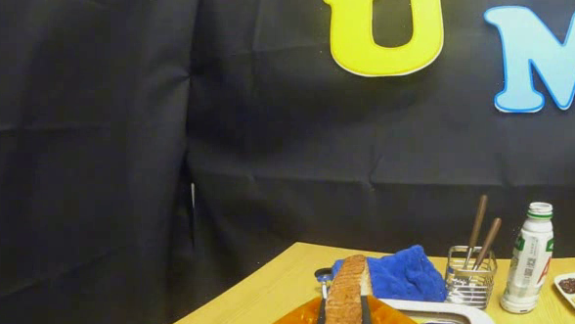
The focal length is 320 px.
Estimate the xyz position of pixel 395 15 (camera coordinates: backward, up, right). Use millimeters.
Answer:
(-673, 415, 246)

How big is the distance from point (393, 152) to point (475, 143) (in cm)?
18.3

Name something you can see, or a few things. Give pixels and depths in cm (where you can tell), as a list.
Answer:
- white bottle [528, 260]: 33.4 cm
- blue cloth [403, 273]: 43.2 cm
- wire holder [468, 284]

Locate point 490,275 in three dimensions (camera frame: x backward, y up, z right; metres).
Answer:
(-0.366, -0.189, 0.285)

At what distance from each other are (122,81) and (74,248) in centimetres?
50.0

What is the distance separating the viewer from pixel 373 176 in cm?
69.9

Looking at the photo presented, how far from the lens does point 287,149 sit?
80.6 cm

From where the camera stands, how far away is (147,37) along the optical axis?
2.699 ft

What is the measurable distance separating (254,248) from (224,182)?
228mm

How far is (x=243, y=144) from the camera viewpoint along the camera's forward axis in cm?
87.2

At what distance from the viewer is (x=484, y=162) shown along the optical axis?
1.899ft

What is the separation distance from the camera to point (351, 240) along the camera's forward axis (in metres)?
0.727

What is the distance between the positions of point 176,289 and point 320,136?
2.277ft

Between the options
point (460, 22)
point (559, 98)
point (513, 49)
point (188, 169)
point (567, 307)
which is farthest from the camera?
point (188, 169)

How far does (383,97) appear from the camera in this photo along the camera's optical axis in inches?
27.06

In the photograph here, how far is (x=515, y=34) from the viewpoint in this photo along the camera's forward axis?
0.530 metres

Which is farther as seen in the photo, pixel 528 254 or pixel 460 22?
pixel 460 22

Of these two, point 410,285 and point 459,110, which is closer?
point 410,285
